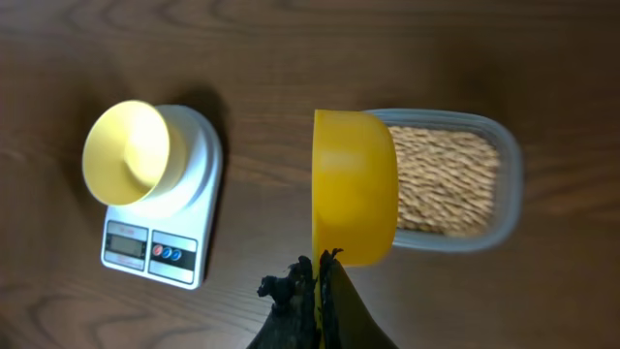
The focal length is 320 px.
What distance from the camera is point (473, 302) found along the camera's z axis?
31.0 cm

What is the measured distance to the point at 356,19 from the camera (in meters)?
0.388

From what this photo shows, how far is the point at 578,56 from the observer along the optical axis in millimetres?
319

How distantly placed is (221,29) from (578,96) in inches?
16.93

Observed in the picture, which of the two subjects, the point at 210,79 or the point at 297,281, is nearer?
the point at 297,281

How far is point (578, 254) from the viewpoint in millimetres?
293

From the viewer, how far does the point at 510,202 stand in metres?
0.252

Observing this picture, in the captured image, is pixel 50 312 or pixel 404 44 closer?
pixel 404 44

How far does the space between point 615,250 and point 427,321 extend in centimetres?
18.2

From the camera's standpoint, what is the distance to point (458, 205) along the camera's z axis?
28.0cm

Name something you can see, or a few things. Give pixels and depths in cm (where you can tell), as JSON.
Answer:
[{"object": "clear plastic tub", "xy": [508, 184]}, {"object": "yellow scoop", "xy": [354, 184], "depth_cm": 10.7}]

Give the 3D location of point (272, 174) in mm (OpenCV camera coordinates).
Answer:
(-42, 3, 386)

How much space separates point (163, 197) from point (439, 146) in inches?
12.22

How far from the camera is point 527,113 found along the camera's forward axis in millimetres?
322

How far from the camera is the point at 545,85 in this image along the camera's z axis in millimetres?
322

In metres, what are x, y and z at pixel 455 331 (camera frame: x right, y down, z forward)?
(0.148, 0.157, 0.310)

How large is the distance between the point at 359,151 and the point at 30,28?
707 mm

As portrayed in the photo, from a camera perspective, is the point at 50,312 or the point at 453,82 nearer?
the point at 453,82
